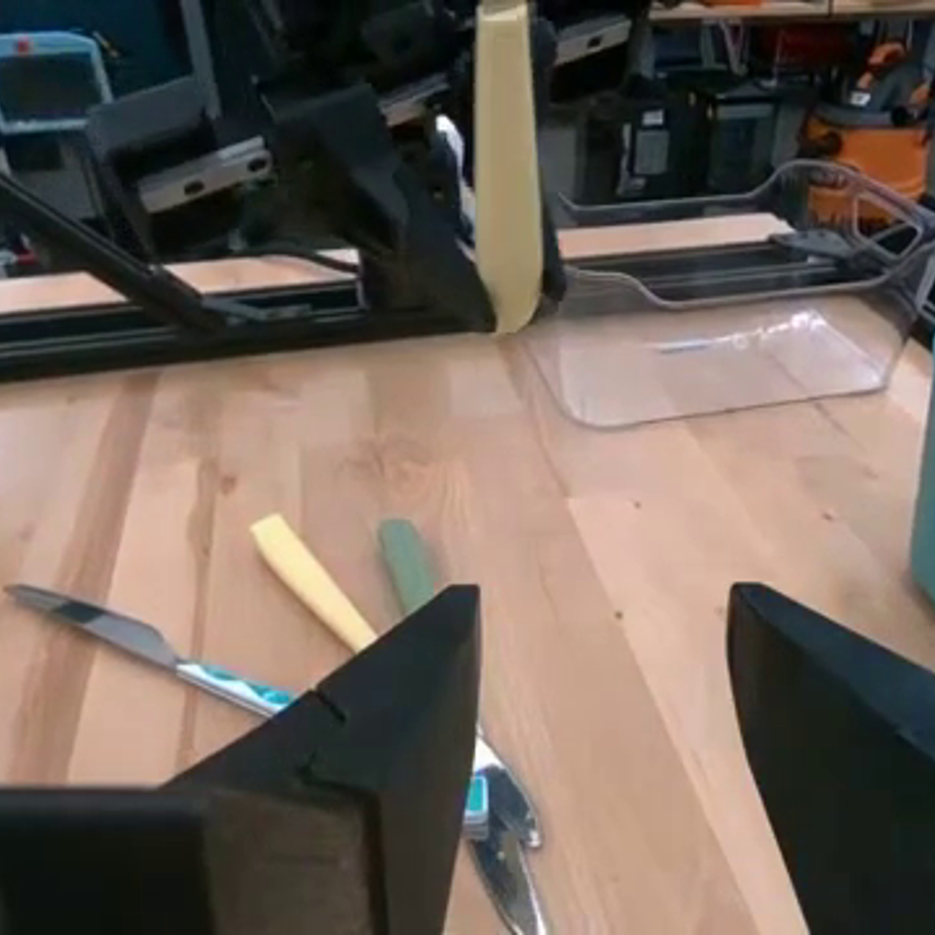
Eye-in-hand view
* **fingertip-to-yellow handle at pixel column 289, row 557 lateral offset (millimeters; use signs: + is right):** -122
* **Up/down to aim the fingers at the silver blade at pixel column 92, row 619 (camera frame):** down
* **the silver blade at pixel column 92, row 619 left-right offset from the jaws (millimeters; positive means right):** -204
